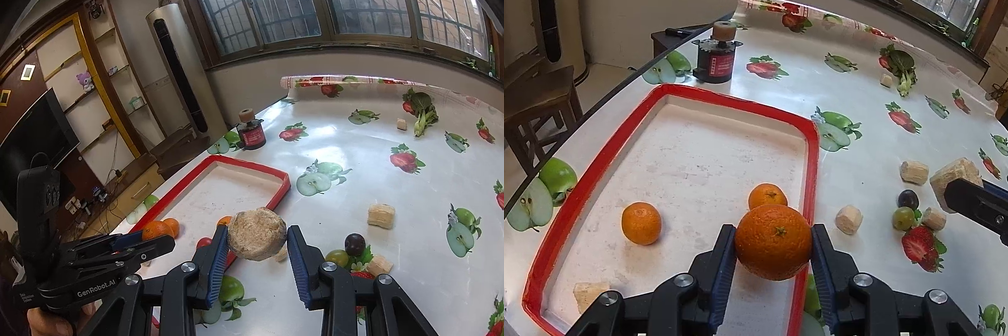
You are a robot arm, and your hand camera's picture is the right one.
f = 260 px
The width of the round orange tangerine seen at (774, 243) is three centimetres.
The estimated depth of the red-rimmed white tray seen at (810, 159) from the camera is twenty-eight centimetres.
